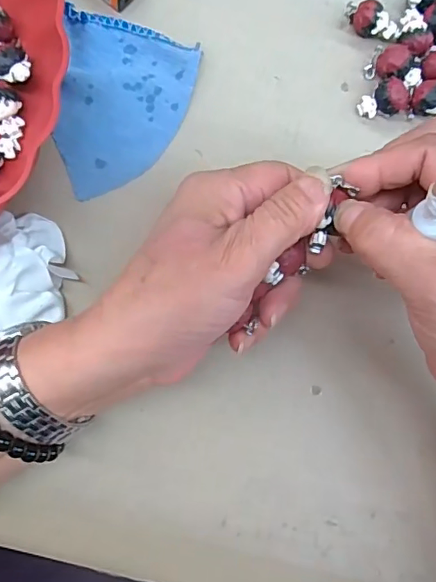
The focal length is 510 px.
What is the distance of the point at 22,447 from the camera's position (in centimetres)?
21.4

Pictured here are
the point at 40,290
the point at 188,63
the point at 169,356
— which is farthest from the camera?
the point at 188,63

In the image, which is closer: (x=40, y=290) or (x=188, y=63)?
(x=40, y=290)

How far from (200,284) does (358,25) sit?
217mm

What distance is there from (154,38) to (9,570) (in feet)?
1.054

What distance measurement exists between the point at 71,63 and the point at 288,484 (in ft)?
0.859

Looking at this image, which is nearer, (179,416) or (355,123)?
(179,416)

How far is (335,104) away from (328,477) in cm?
21.7

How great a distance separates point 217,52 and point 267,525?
0.265 metres

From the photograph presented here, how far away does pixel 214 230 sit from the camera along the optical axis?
0.206 m

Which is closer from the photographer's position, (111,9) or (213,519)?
(213,519)

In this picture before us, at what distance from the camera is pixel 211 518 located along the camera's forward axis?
265 mm

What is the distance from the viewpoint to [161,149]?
28.6 centimetres

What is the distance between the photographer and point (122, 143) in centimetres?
28.2

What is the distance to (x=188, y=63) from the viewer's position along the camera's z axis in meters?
0.291

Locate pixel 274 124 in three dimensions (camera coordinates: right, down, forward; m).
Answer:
(0.033, -0.100, 0.305)

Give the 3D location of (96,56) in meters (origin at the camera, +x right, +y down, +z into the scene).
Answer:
(-0.069, -0.134, 0.291)

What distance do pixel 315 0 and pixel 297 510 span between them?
0.999 ft

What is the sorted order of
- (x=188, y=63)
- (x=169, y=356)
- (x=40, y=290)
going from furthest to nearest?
(x=188, y=63) > (x=40, y=290) > (x=169, y=356)

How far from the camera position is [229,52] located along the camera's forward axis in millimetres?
302

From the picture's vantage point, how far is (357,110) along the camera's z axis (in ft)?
1.015

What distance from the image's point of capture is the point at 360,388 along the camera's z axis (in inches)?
11.06

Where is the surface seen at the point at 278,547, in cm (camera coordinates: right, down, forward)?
(3.1, 13.3, 26.7)
